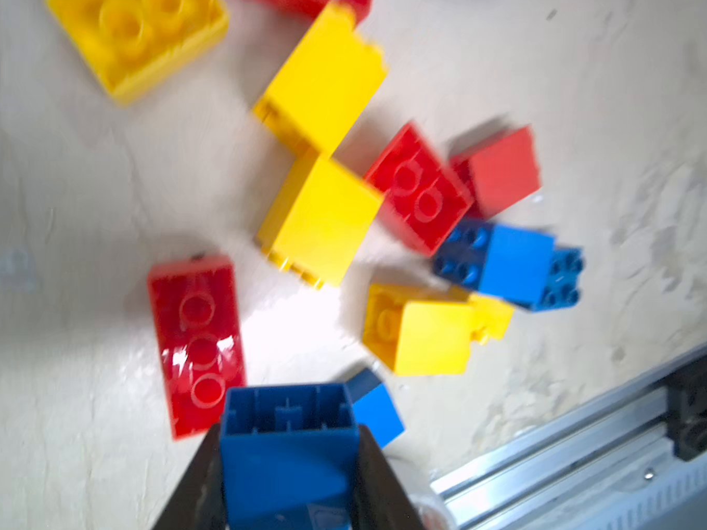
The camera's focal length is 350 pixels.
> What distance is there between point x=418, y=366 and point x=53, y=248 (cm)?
Best guess: 16.0 centimeters.
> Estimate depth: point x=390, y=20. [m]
Somewhere near 0.162 meters.
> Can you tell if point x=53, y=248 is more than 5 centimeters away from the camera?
yes
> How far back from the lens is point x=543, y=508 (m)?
I'd estimate 0.275 meters.
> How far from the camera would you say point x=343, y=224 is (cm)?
13.8 centimeters or so.
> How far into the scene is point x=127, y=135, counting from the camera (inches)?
4.9 inches, roughly.
